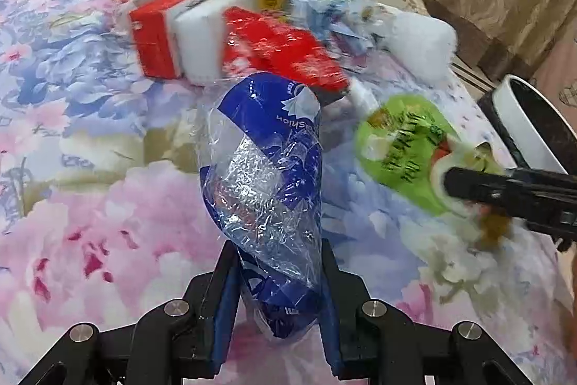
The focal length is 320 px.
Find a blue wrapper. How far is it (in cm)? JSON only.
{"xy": [261, 150], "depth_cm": 11.2}
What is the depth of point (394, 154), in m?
0.186
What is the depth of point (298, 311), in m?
0.092
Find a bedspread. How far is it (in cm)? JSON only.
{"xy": [35, 181], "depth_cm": 13.7}
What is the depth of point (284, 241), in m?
0.098
